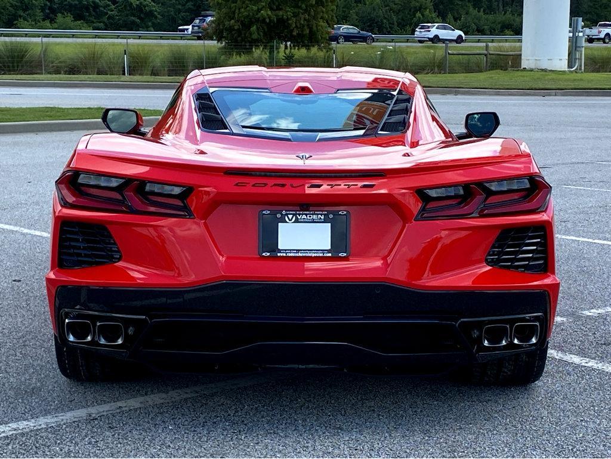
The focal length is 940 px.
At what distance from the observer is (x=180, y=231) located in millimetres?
3496

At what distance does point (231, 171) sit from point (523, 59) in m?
37.2

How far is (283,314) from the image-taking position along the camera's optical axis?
3438 mm

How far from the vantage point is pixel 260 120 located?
14.6 feet

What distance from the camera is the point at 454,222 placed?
11.6 feet

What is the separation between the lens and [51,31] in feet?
198

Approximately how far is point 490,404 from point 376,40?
6705 cm

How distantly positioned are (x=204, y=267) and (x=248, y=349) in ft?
1.13

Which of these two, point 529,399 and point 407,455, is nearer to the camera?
point 407,455

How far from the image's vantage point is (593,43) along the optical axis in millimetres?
71750

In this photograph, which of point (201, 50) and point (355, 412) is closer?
point (355, 412)

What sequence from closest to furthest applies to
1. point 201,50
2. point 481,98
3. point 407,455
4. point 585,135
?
point 407,455
point 585,135
point 481,98
point 201,50

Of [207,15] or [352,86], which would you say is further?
[207,15]

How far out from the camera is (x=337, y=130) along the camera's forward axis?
432 centimetres

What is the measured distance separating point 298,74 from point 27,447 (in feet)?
8.29

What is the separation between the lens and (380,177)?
350 centimetres

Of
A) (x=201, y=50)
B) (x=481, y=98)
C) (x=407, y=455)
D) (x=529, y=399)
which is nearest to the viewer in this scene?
(x=407, y=455)

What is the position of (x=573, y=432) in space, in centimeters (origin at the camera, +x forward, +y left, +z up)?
(372, -106, -80)

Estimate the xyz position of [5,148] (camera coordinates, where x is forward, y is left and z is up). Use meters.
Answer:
(13.77, 4.39, 1.19)

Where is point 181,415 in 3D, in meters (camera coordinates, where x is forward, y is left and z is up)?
(3.87, 0.51, -0.76)

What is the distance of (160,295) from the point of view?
11.4 ft

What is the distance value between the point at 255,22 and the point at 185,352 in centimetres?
3596

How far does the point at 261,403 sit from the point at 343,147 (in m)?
1.14
